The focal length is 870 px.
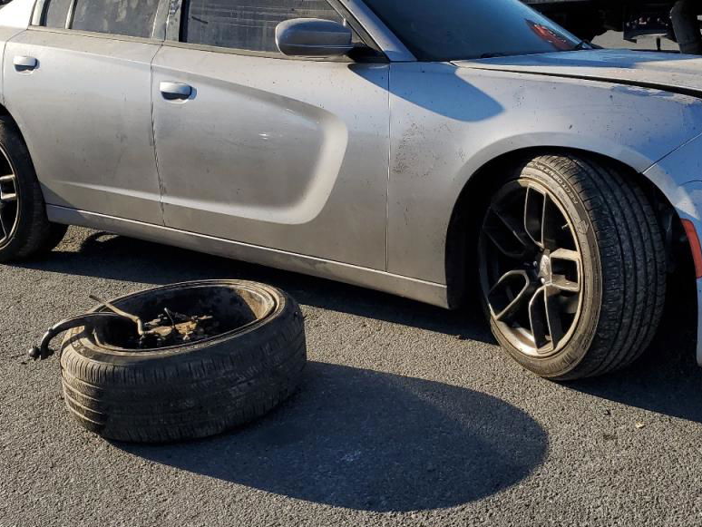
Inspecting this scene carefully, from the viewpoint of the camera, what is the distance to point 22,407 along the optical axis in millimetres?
3121

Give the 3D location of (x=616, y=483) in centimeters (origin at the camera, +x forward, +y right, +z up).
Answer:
(238, 73, -60)

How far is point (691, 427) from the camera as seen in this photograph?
264 cm

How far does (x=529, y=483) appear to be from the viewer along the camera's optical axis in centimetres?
240

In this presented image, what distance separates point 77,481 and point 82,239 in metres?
2.88

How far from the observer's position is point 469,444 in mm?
2633

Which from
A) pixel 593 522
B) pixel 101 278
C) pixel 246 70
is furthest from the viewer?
pixel 101 278

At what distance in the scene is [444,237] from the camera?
3108mm

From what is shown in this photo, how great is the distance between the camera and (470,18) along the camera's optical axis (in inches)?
143

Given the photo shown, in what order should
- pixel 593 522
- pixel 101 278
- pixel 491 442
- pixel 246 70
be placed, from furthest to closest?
pixel 101 278 > pixel 246 70 > pixel 491 442 > pixel 593 522

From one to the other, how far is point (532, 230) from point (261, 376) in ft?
3.35

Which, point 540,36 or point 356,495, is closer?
point 356,495

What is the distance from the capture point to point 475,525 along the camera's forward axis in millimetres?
2242

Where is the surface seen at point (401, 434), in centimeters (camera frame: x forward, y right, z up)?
(274, 16, -52)

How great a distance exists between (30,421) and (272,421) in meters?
0.80

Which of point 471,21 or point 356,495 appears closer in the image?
point 356,495

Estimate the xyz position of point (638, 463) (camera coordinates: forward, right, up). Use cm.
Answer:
(246, 82, -57)

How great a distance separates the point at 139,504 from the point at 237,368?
1.59 ft

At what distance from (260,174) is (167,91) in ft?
2.05

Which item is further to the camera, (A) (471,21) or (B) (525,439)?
(A) (471,21)

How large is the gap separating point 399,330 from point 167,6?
183 centimetres

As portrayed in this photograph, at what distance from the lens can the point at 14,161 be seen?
4507 mm

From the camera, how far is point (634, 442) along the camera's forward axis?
2583 millimetres
